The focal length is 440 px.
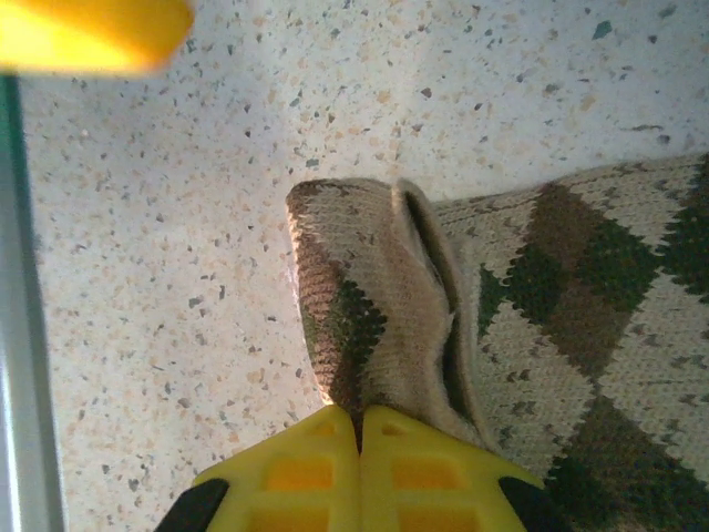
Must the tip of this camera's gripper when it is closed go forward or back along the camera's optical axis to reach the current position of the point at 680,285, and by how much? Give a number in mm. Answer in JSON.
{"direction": "back", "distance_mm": 18}

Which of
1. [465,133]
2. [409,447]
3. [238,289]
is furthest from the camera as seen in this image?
[238,289]

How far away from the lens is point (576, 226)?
8.3cm

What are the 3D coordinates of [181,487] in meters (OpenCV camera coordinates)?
(-0.050, 0.062, 0.122)

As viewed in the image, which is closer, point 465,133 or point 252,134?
point 465,133

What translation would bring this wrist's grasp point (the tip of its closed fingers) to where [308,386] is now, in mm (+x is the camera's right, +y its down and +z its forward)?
(-14, -5, 18)

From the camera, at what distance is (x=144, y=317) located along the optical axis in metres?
0.136

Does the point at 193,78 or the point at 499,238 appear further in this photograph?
the point at 193,78

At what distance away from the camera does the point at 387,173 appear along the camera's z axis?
11.0cm

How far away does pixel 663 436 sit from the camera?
0.242 ft

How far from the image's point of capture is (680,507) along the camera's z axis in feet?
0.234

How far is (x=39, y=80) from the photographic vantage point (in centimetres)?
17.7

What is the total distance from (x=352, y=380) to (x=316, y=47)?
0.095 m

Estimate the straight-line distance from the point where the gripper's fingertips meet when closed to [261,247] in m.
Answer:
0.058

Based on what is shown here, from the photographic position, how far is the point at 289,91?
12.6cm

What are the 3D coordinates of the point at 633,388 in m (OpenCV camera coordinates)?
(0.049, 0.021, 0.076)

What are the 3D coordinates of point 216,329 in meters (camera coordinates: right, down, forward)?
(-0.040, 0.017, 0.125)

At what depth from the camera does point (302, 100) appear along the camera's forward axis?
0.405ft

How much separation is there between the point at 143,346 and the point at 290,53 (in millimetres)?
100

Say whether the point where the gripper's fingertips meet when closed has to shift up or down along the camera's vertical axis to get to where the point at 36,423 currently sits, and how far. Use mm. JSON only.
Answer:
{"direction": "down", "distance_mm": 19}

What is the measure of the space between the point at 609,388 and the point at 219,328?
0.318 feet

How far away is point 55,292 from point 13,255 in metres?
0.032

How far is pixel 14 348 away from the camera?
0.526 ft

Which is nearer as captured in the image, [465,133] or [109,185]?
[465,133]

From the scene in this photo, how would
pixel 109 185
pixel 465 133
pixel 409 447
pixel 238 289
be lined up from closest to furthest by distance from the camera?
1. pixel 409 447
2. pixel 465 133
3. pixel 238 289
4. pixel 109 185

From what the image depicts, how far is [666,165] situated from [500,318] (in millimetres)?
41

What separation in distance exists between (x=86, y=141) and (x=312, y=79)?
0.095 m
